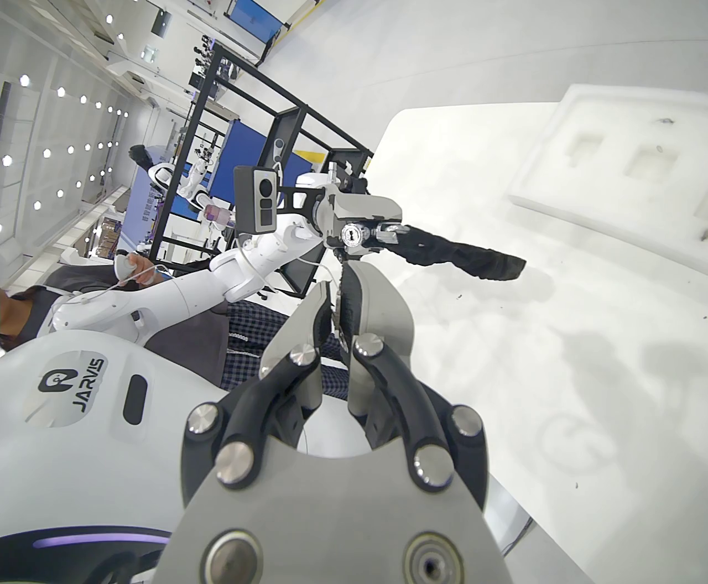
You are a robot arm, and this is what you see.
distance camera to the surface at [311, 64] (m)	3.06
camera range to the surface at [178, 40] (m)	4.52
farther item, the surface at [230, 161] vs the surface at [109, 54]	surface at [109, 54]
